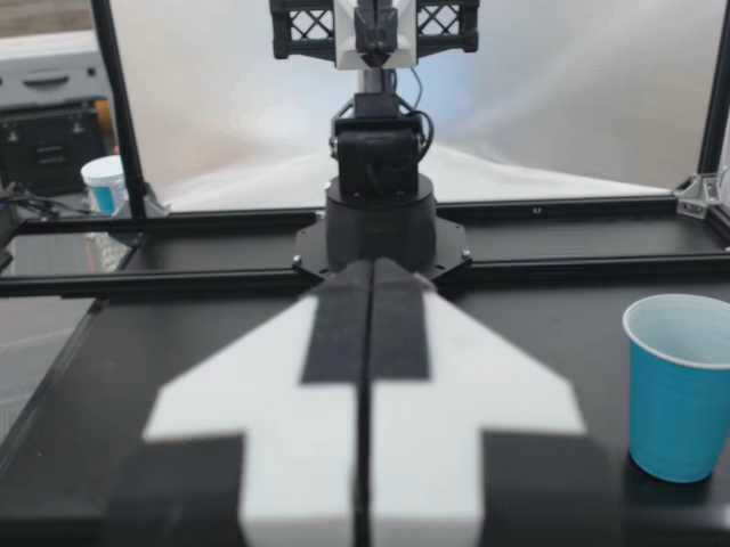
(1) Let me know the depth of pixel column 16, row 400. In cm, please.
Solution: about 63.7 cm
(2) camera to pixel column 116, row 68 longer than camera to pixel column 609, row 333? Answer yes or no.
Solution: yes
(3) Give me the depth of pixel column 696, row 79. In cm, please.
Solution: about 92.7 cm
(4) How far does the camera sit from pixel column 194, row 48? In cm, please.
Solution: about 89.3 cm
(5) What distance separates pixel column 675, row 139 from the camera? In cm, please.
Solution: about 96.7 cm
